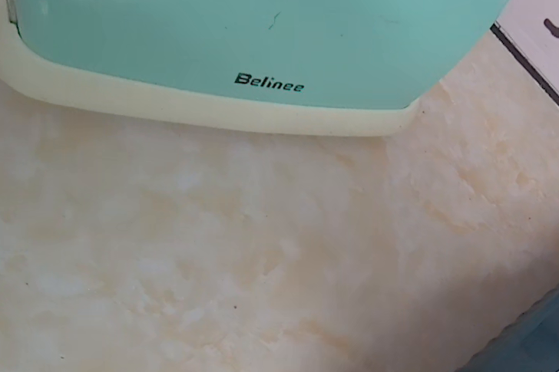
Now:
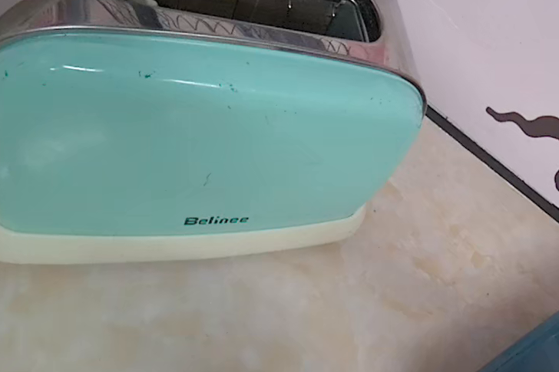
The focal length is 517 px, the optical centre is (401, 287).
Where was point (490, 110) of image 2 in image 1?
[548, 23]
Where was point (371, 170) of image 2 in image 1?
[445, 46]
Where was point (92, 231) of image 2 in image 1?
[134, 72]
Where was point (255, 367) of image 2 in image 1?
[293, 257]
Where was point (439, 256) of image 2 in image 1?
[485, 171]
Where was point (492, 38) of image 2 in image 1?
out of view
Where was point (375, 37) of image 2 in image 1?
out of view
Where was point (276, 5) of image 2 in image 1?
out of view
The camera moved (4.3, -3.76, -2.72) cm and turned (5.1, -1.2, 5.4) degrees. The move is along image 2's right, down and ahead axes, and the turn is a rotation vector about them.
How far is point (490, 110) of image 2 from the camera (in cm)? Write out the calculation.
In image 1: (548, 23)
Lens distortion: small, but non-square pixels can throw off triangulation
Depth by eye ≈ 60.0 cm
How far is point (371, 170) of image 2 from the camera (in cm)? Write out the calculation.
In image 1: (445, 46)
Lens distortion: small, but non-square pixels can throw off triangulation
Depth by eye ≈ 35.8 cm
